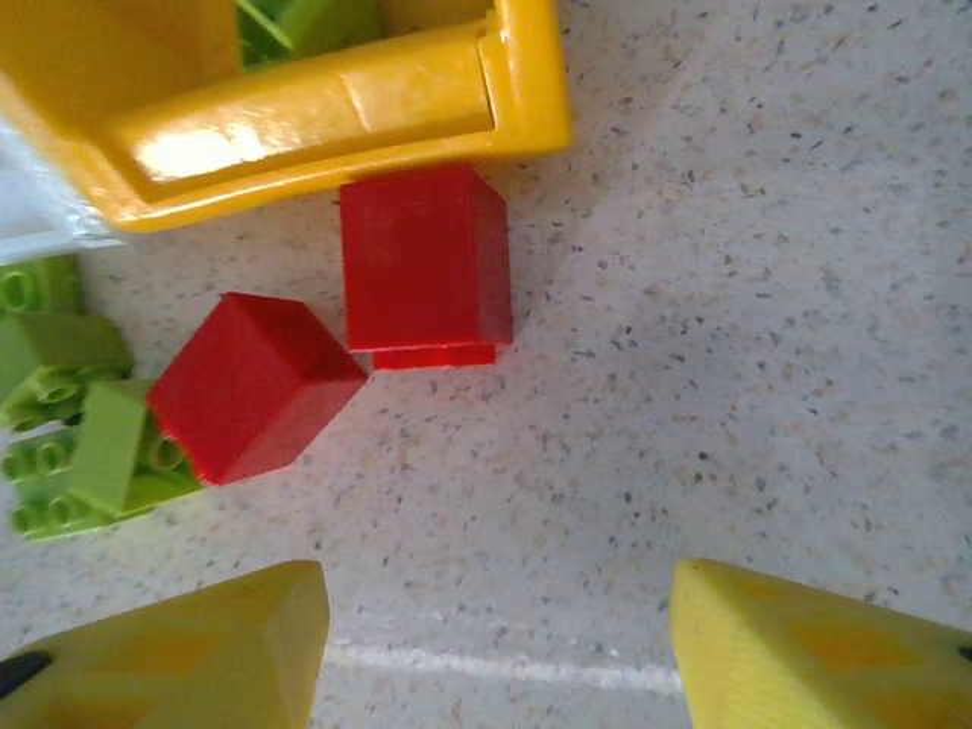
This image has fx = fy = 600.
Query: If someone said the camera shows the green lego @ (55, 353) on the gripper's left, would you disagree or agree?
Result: agree
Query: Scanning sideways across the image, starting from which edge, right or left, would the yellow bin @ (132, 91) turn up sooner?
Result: left
